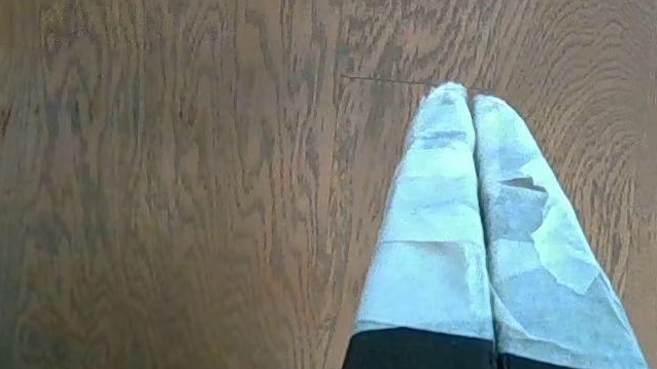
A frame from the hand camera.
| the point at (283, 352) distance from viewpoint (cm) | 59 |
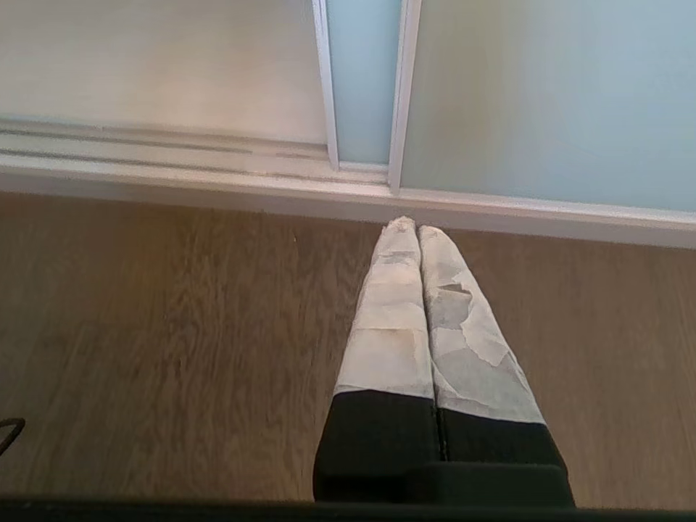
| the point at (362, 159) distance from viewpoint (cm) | 73 |
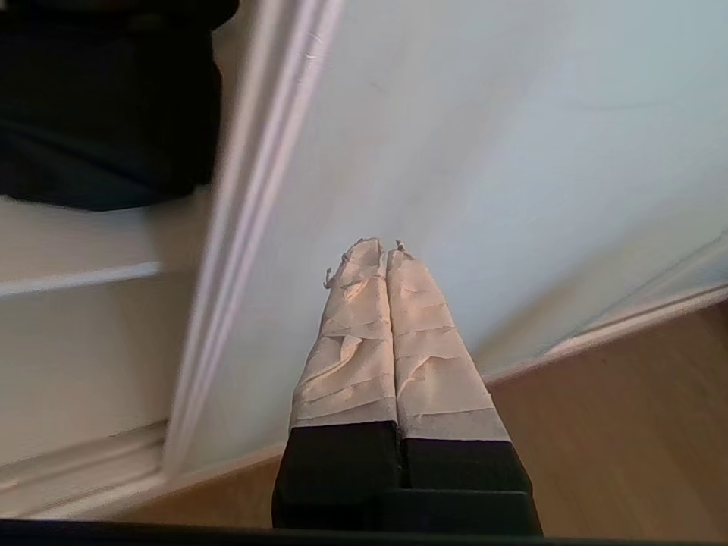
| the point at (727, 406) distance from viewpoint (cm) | 150 |
